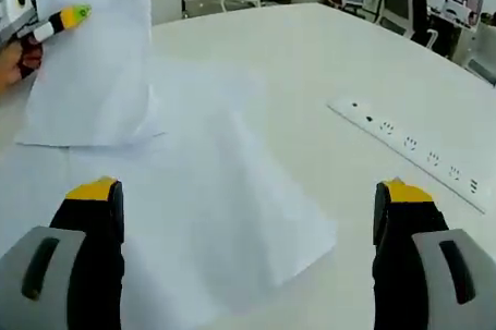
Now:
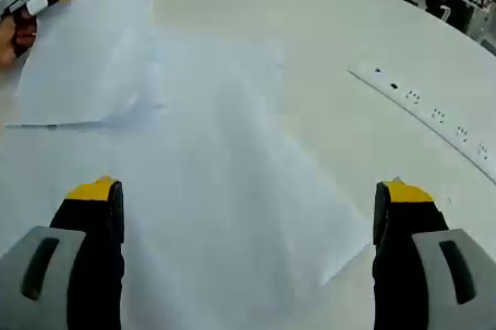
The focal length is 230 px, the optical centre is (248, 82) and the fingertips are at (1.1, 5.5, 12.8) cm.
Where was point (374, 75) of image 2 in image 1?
[351, 109]
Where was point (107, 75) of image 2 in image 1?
[109, 102]
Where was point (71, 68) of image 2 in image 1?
[74, 93]
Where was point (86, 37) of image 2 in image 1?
[90, 66]
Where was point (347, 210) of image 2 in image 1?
[316, 221]
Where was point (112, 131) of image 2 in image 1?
[113, 153]
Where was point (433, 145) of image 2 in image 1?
[402, 170]
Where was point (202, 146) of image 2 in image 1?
[195, 169]
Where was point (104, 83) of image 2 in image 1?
[106, 109]
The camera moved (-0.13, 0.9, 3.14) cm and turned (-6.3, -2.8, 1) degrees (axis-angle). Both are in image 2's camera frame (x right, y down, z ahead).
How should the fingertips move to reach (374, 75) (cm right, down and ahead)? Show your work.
In image 1: (351, 109)
Lens distortion: too large to triangulate
Estimated depth ≈ 26.5 cm
Right of the camera ≈ 16.2 cm
Down from the camera ≈ -0.9 cm
Offset = (right, down, depth) - fingertips = (16.2, -0.9, 26.5) - (1.1, 5.5, 12.8) = (15.1, -6.4, 13.7) cm
Between the fingers? no
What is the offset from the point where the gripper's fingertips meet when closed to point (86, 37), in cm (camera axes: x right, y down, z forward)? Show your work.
In image 1: (90, 66)
Lens distortion: too large to triangulate
Estimated depth ≈ 22.2 cm
Right of the camera ≈ -19.5 cm
Down from the camera ≈ -5.4 cm
Offset = (right, down, depth) - fingertips = (-19.5, -5.4, 22.2) - (1.1, 5.5, 12.8) = (-20.6, -10.9, 9.4) cm
Between the fingers? no
